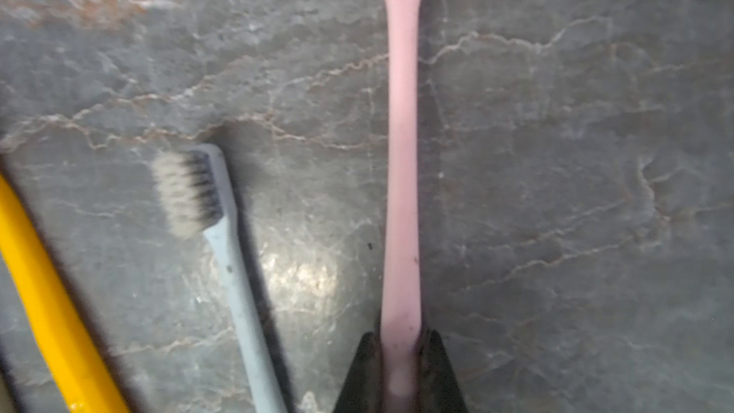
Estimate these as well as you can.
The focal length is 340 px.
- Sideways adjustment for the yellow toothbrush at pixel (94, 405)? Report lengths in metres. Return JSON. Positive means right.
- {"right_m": -0.091}
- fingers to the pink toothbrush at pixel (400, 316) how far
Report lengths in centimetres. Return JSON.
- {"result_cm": 1.6}
